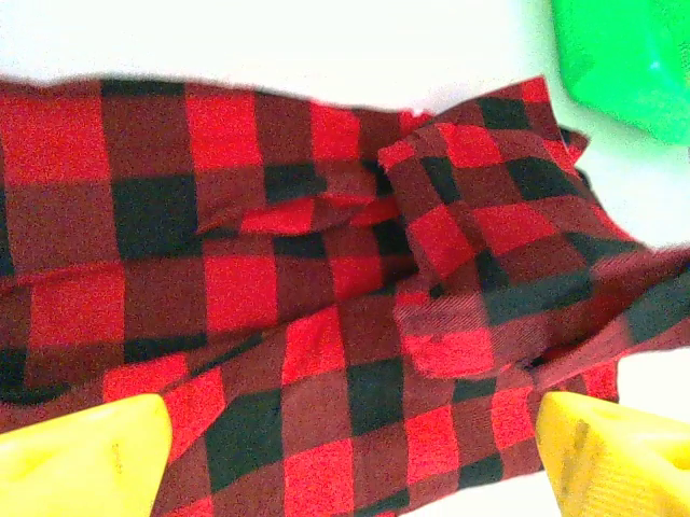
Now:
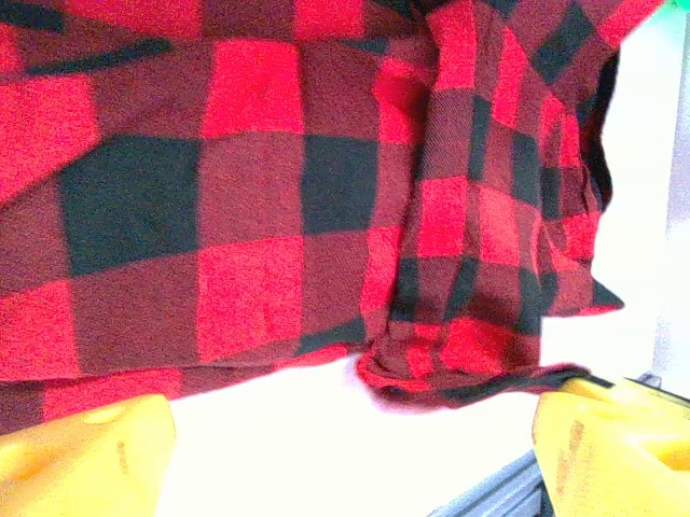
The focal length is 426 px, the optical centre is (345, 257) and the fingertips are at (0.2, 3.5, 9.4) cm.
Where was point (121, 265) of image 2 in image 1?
[237, 480]
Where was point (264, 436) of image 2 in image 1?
out of view
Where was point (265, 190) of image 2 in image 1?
[324, 411]
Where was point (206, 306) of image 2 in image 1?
[289, 498]
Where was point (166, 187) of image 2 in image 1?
[263, 423]
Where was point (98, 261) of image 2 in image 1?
[225, 480]
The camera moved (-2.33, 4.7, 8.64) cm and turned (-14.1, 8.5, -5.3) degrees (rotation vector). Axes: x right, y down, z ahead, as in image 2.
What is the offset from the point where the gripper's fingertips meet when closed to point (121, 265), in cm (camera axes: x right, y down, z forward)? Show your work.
In image 1: (237, 480)
Lens distortion: small
Corrected for the turn = (237, 480) rotated by (14.1, -8.5, 5.3) degrees = (165, 354)
Shift in y = 354 - 265 = 89 px
Pixels from centre = 354 - 257 = 97 px
Depth = (focal length · move down - pixels from centre · move ahead) / shift = (426 · 4.7 - 97 · 8.64) / 89 = (2002.2 - 838.08) / 89 = 1164.12 / 89 = 13.1 cm
Right of the camera = (x - centre x) · depth / focal length = (121 - 345) · 13.1 / 426 = -6.9 cm
Down from the camera = (y - centre y) · depth / focal length = (265 - 257) · 13.1 / 426 = 0.2 cm
Offset = (right, down, depth) - fingertips = (-6.9, 0.2, 13.1) - (0.2, 3.5, 9.4) = (-7.1, -3.3, 3.7) cm
Would closing now pinch that exact spot? no
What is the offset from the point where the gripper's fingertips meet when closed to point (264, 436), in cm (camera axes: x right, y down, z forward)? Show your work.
In image 1: out of view, so can't triangulate
Depth by eye ≈ 18.6 cm
Right of the camera = (x - centre x) · depth / focal length = (264 - 345) · 18.6 / 426 = -3.5 cm
Down from the camera = (y - centre y) · depth / focal length = (436 - 257) · 18.6 / 426 = 7.8 cm
Offset = (right, down, depth) - fingertips = (-3.5, 7.8, 18.6) - (0.2, 3.5, 9.4) = (-3.7, 4.3, 9.2) cm
Would closing now pinch that exact spot? no
